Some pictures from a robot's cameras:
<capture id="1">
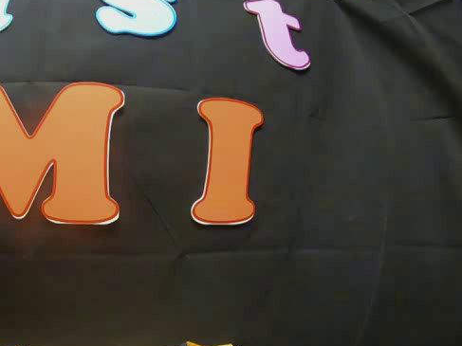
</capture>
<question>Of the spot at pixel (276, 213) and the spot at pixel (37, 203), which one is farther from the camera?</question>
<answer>spot at pixel (276, 213)</answer>
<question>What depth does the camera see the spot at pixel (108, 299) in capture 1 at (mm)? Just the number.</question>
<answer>636</answer>
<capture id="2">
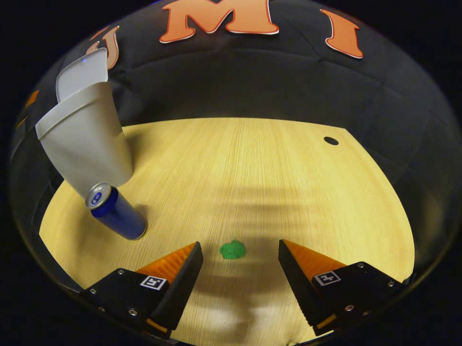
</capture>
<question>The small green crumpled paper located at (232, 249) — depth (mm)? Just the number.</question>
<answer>194</answer>
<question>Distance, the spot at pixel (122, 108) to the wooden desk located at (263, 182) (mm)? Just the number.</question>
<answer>598</answer>
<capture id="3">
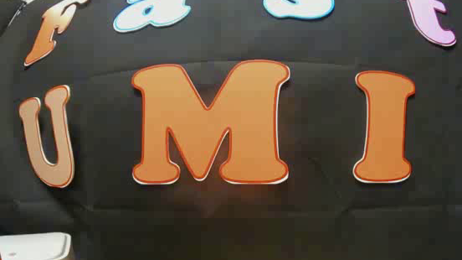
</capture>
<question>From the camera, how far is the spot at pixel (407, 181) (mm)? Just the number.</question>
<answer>646</answer>
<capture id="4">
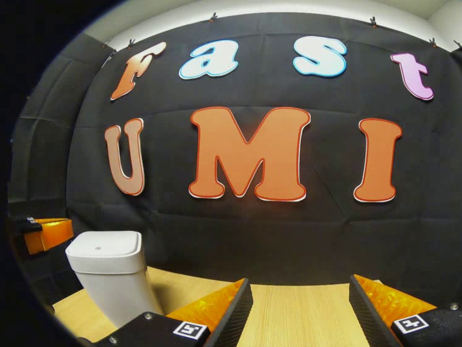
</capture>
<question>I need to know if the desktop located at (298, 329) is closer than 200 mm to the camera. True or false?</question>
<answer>false</answer>
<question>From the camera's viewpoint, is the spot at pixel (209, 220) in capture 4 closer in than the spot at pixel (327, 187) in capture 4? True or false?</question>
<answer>false</answer>
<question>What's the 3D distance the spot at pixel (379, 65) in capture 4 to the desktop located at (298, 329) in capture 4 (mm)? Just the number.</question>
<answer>1117</answer>
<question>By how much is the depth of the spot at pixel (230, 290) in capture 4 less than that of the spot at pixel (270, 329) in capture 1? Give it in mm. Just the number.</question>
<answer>766</answer>
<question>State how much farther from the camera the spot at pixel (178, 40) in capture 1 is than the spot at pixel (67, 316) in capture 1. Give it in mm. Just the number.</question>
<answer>149</answer>
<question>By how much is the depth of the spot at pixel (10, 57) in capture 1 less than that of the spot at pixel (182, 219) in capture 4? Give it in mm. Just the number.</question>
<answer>208</answer>
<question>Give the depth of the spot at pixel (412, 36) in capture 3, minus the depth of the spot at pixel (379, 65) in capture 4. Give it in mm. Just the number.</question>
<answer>133</answer>
